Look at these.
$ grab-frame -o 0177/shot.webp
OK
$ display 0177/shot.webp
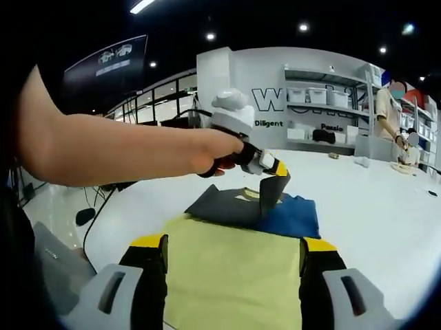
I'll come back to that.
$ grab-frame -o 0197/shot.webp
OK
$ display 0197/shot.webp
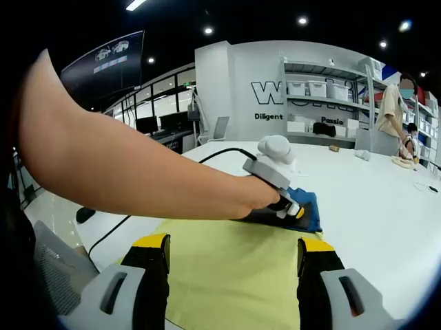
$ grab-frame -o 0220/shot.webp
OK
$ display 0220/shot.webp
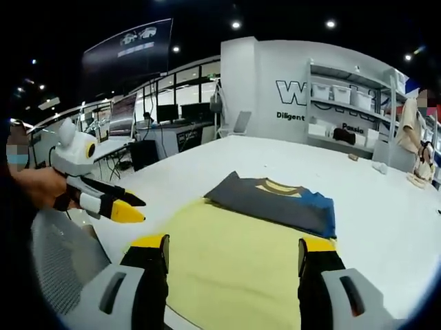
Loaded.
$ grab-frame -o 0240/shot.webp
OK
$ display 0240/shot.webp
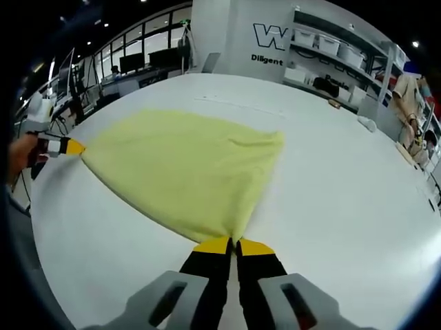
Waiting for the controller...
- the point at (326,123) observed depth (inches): 14.2
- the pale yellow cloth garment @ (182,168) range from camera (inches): 6.7
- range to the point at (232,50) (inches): 72.2
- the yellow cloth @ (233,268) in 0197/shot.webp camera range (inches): 7.9
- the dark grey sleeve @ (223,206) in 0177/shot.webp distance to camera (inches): 15.5
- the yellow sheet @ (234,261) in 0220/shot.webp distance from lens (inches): 8.3
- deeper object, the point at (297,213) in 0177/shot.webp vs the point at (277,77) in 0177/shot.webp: point at (277,77) in 0177/shot.webp
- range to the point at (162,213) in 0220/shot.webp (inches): 12.8
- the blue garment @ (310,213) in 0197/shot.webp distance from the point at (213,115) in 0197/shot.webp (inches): 102.8
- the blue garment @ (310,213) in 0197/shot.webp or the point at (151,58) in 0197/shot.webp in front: blue garment @ (310,213) in 0197/shot.webp
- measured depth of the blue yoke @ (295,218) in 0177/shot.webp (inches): 12.2
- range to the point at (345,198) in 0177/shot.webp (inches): 14.4
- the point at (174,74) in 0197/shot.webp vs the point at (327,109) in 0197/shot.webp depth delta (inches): 44.2
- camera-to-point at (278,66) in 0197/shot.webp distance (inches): 81.1
